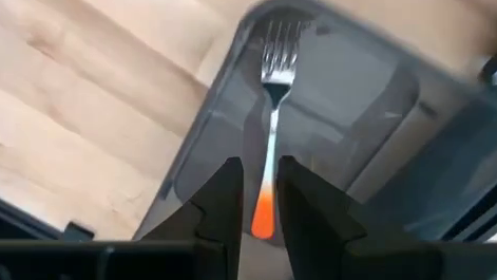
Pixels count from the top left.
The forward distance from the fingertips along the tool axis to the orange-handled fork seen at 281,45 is 12.9 centimetres.
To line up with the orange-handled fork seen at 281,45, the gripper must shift right.
